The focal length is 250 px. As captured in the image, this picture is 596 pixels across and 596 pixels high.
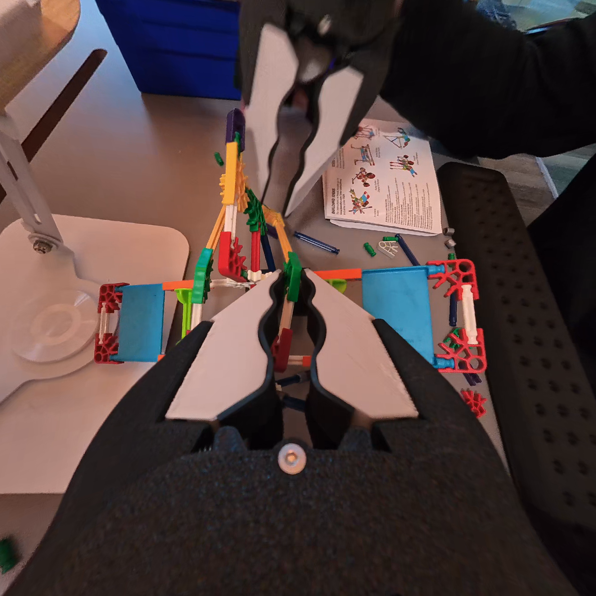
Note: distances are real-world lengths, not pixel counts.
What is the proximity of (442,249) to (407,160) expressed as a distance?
5.23 inches

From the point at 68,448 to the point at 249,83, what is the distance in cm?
27.7

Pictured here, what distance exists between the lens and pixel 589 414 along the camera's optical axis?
22.9cm

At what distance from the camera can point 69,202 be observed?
0.262 metres

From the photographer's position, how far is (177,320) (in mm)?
231

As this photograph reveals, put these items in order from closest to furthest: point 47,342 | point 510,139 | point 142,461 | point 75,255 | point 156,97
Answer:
1. point 142,461
2. point 47,342
3. point 75,255
4. point 510,139
5. point 156,97

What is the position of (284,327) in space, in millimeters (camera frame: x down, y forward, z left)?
(17, 139, 8)

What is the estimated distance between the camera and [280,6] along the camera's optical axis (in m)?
0.141

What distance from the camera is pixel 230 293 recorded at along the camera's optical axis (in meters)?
0.248

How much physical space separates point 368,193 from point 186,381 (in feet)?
1.010

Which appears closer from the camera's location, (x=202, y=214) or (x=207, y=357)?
(x=207, y=357)

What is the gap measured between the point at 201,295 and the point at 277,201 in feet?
0.652

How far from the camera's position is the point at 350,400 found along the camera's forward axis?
67 mm

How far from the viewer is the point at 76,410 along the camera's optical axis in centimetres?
18.9

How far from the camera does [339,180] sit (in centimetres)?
31.6

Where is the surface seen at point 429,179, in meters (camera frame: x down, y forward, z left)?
(-0.155, 0.327, -0.172)

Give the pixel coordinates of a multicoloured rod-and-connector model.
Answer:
(245,258)

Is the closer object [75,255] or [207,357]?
[207,357]
